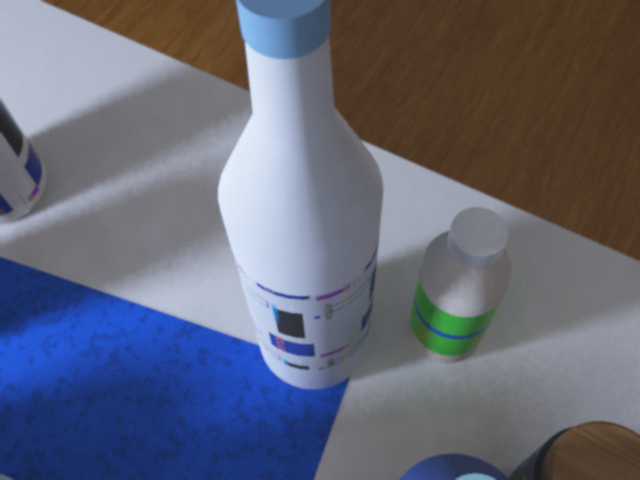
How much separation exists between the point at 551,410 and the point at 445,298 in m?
0.13

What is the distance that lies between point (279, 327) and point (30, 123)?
1.102ft

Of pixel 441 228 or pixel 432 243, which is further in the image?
pixel 441 228

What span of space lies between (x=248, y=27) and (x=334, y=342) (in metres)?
0.22

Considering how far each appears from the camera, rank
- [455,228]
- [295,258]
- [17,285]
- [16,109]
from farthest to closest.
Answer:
[16,109] > [17,285] > [455,228] > [295,258]

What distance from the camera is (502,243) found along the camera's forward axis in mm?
357

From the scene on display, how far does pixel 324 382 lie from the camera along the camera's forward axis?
1.473 ft

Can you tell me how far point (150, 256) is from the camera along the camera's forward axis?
51.3 cm

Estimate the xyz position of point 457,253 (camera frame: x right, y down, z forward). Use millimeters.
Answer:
(73, 7, 362)

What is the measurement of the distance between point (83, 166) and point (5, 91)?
0.12 m

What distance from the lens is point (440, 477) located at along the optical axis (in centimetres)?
29.9

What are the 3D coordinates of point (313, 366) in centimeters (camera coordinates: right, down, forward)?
(-0.4, 7.7, 41.9)

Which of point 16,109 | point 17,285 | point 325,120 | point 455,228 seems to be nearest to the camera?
point 325,120

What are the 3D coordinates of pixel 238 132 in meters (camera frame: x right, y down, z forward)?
(-0.067, -0.089, 0.568)

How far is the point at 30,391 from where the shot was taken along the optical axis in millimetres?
464

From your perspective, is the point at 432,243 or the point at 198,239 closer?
the point at 432,243

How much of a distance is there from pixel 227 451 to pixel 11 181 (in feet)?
0.82

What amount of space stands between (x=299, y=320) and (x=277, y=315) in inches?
0.47

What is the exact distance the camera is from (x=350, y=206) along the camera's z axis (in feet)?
0.95

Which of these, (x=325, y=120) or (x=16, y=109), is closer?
(x=325, y=120)

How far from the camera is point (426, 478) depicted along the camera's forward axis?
304 millimetres

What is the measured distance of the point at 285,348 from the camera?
399mm

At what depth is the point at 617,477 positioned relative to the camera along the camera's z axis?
1.088 ft
